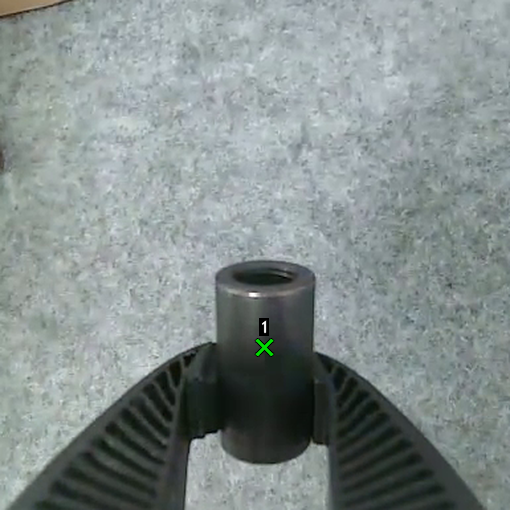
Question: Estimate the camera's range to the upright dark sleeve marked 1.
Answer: 0.117 metres

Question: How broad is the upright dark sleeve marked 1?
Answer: 0.019 metres

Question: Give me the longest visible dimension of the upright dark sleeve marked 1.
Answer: 0.043 metres

